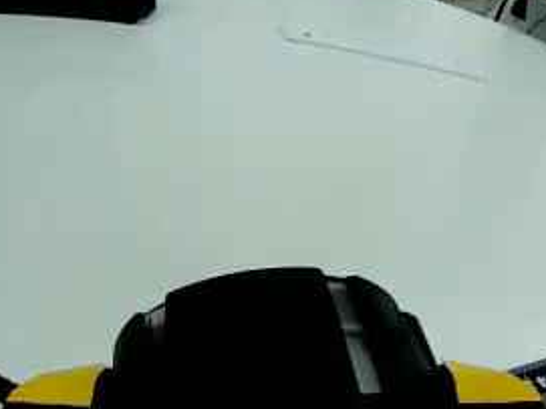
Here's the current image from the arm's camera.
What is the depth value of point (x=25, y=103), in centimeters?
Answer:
27.6 centimeters
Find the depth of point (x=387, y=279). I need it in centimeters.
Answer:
22.4 centimeters
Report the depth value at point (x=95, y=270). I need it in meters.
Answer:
0.189 meters
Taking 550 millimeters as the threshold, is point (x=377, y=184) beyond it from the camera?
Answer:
nope
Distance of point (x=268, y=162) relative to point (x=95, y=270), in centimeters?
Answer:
13.8 centimeters
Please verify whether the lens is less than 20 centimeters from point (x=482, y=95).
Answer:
nope
